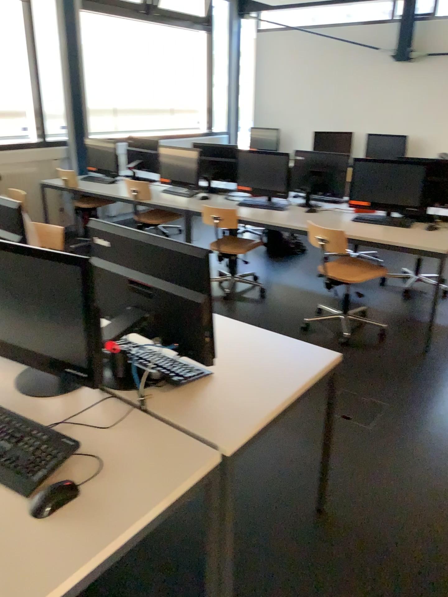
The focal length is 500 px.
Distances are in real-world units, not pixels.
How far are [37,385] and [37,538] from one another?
0.63 m

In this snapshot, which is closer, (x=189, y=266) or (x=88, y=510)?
(x=88, y=510)

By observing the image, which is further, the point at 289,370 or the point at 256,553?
the point at 256,553

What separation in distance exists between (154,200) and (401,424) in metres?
2.97

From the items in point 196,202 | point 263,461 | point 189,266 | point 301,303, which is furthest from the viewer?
point 196,202

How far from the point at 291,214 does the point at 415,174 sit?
979mm

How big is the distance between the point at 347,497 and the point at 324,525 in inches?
8.2

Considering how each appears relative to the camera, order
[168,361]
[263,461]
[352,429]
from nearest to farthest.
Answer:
[168,361], [263,461], [352,429]

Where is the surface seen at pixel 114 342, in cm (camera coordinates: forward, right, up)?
(157, -34, -16)

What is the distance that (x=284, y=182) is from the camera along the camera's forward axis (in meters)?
4.58

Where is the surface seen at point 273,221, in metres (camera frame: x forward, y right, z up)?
(4.09, 0.41, 0.58)

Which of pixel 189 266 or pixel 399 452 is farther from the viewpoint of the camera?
pixel 399 452

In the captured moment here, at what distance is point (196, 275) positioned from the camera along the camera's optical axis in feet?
4.86

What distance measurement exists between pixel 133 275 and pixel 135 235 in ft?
0.43

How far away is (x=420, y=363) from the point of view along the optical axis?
326cm

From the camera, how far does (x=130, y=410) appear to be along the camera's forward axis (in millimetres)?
1487

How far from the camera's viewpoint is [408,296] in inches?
161

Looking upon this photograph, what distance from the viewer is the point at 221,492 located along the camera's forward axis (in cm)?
141

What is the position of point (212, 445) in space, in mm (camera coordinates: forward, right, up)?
(1340, -29, -415)

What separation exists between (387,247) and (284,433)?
1.66m

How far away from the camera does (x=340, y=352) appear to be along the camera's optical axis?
345cm

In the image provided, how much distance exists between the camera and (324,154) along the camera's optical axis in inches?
179

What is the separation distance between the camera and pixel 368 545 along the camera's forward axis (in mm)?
1917
